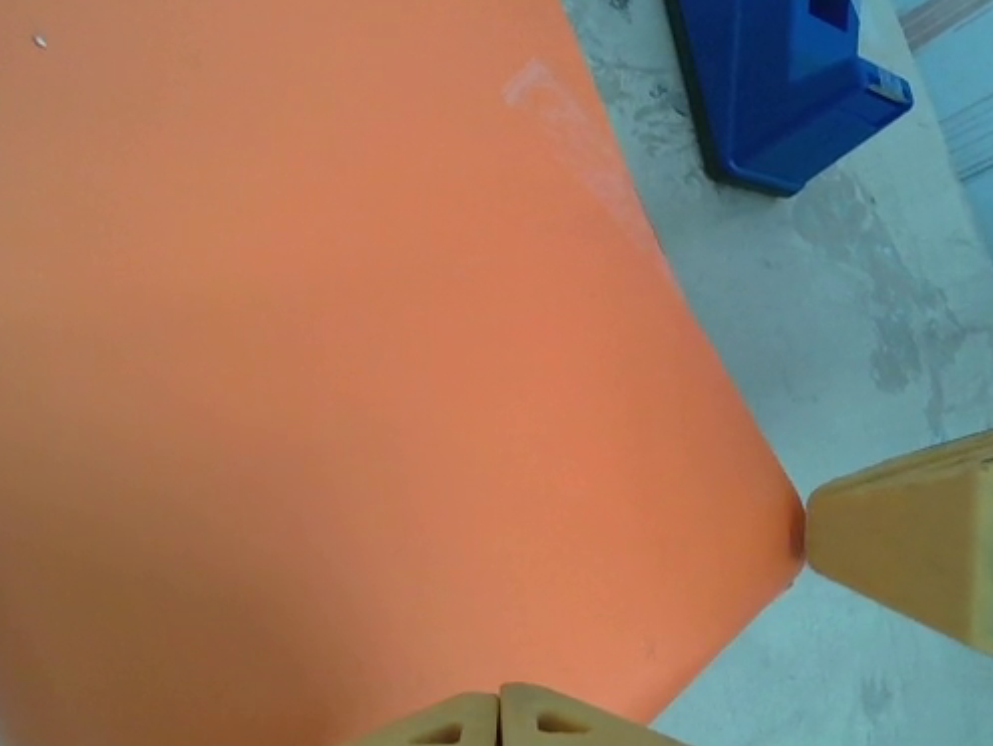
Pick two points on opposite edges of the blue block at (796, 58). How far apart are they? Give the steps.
True size: about 7.1 cm
Edge pixels: (685, 85), (857, 44)
Size in pixels = sqrt((857 - 685)^2 + (85 - 44)^2) = 177 px
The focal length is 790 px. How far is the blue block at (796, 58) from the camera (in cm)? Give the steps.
Depth = focal length * true size / size in pixels = 790 * 7.1 / 177 = 31.7 cm
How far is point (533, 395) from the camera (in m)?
0.141
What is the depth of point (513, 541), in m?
0.129
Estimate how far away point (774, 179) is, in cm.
34.3
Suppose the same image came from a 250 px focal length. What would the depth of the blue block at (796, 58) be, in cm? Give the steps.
Depth = focal length * true size / size in pixels = 250 * 7.1 / 177 = 10.0 cm
